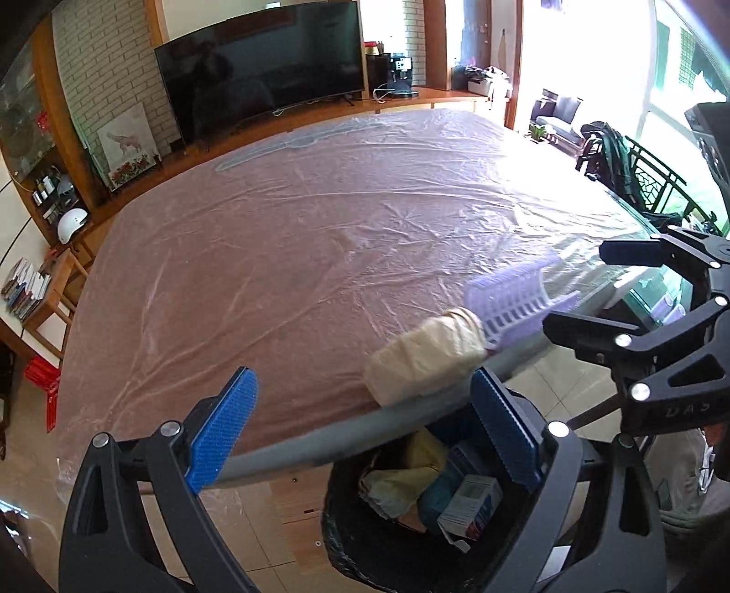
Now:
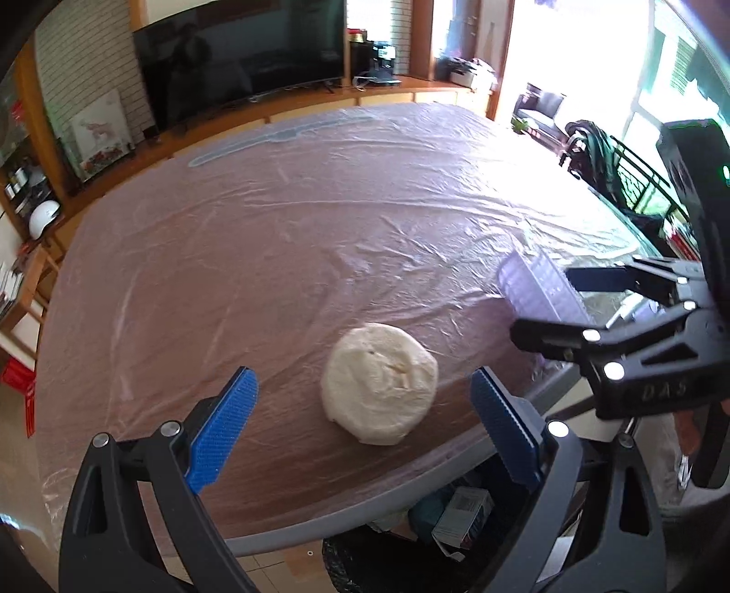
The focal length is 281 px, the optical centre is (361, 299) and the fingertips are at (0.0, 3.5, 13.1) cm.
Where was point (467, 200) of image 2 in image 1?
[463, 189]
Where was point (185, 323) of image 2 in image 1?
[209, 289]
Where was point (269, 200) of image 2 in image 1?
[286, 194]
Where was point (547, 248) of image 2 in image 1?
[538, 227]
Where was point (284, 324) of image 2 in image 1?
[293, 286]
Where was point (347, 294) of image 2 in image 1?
[348, 263]
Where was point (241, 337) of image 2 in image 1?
[257, 298]
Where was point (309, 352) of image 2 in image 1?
[311, 307]
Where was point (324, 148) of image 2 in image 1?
[337, 151]
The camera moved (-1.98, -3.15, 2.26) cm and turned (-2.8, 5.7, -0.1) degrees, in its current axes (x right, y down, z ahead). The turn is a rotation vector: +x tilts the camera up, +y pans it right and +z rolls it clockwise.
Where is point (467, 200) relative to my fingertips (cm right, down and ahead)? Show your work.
Same point in image 1: (463, 189)
Lens distortion: large, but it has little effect on this depth
Without the rotation = (463, 189) rotated by (2.8, -5.7, 0.1) degrees = (434, 177)
Parallax in x = 434 - 467 = -33 px
Pixels from centre = 434 - 361 = 73 px
Depth = (focal length * move right - pixels from centre * move ahead) / parallax = (281 * (-1.98) - 73 * 2.26) / (-33) = (-556.38 - 164.98) / (-33) = -721.36 / (-33) = 21.9 cm
Right of the camera ~ 9.1 cm
Down from the camera ~ -8.4 cm
From the fingertips = (right, down, depth) - fingertips = (9.1, -8.4, 21.9) - (0.0, 3.5, 13.1) = (9.1, -11.9, 8.8) cm
Is that point where the fingertips would close? no
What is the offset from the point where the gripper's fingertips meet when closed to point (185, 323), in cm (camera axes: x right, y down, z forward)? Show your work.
Same point in image 1: (209, 289)
Lens distortion: too large to triangulate
Depth ~ 15.5 cm
Right of the camera ~ -11.4 cm
Down from the camera ~ 1.5 cm
From the fingertips = (right, down, depth) - fingertips = (-11.4, 1.5, 15.5) - (0.0, 3.5, 13.1) = (-11.4, -2.0, 2.4) cm
Is that point where the fingertips would close? no
